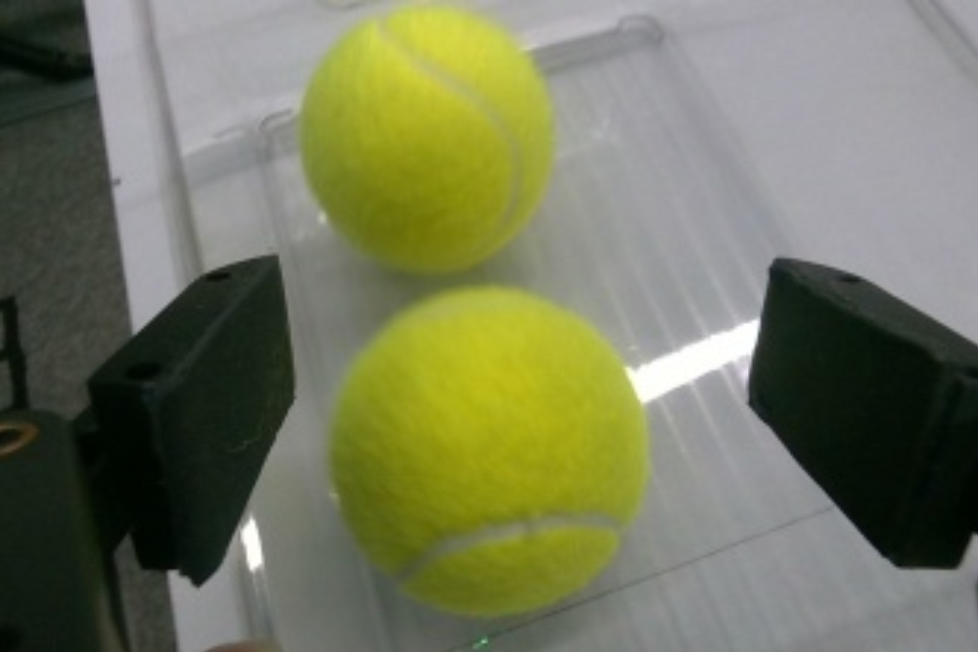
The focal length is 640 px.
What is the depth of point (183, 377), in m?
0.07
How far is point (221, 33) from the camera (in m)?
0.24
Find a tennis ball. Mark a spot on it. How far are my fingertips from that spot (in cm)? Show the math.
Where the fingertips would meet: at (509, 324), depth ≈ 10.8 cm
Tennis ball: at (427, 130), depth ≈ 14.5 cm
Forward = object depth − fingertip depth = 14.5 − 10.8 = 3.7 cm
Right of the fingertips ≈ -1.7 cm
Down from the fingertips ≈ -4.6 cm
Total distance = √(forward² + right² + down²) = √(3.7² + (-1.7)² + (-4.6)²) = 6.1 cm
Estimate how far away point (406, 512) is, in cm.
12.3
